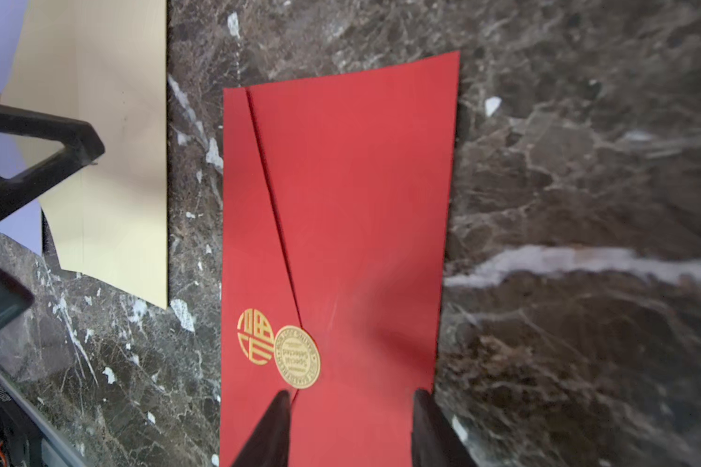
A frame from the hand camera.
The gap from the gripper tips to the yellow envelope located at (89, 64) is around twenty-six centimetres.
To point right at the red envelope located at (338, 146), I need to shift one centimetre to the left and six centimetres up.
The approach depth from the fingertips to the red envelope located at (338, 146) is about six centimetres.
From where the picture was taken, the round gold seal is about fourteen centimetres away.
